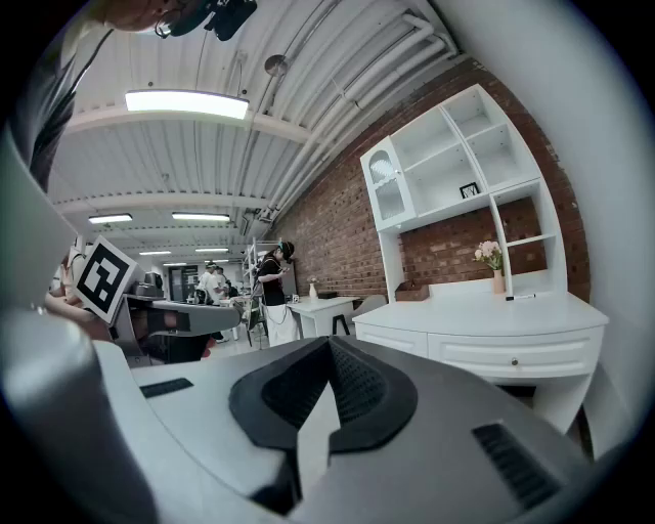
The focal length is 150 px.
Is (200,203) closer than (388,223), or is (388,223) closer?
(388,223)

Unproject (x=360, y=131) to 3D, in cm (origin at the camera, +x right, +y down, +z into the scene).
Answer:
(35.5, -147.5, 145.0)

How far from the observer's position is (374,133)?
53.14 inches

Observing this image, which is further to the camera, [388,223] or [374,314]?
[388,223]

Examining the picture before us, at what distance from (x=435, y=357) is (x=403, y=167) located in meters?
1.075

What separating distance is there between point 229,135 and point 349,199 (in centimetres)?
178.7

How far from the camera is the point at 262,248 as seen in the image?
2991 mm

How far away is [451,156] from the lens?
675 mm

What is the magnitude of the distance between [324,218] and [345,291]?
40.06 inches

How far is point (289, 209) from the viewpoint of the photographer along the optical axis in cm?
305.8

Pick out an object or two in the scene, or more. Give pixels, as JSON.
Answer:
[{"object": "wide drawer", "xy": [512, 356]}]

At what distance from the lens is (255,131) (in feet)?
5.031

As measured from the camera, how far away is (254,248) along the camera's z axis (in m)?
2.891

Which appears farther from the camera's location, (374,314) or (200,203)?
(200,203)

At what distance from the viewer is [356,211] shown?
63.96 inches

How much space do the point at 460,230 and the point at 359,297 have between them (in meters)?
1.140

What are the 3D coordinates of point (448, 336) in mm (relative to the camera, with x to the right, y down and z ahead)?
(404, 258, 418)

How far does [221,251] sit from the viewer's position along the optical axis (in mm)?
4307
